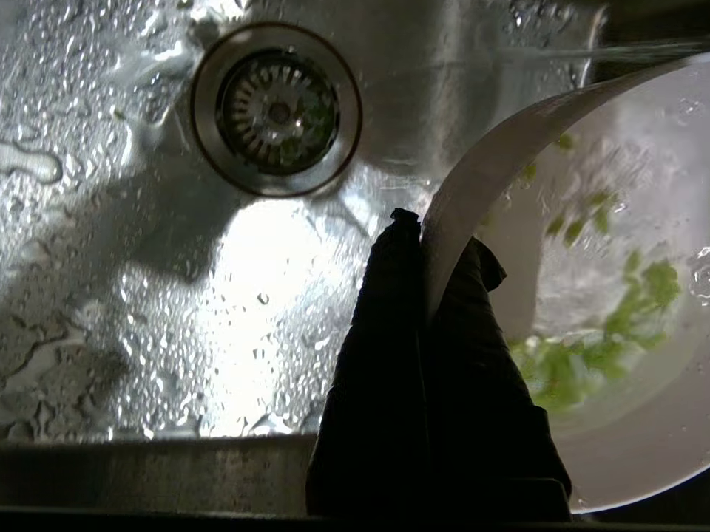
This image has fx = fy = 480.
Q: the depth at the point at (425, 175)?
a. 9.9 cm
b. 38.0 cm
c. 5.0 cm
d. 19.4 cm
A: b. 38.0 cm
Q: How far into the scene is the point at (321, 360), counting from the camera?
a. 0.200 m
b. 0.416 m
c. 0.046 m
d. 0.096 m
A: b. 0.416 m
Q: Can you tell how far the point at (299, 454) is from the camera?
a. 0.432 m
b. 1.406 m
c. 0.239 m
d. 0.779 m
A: a. 0.432 m
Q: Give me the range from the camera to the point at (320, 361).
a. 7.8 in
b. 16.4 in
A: b. 16.4 in
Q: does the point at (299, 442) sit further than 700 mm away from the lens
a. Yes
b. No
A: b. No
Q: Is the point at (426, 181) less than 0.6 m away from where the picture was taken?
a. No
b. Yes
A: b. Yes
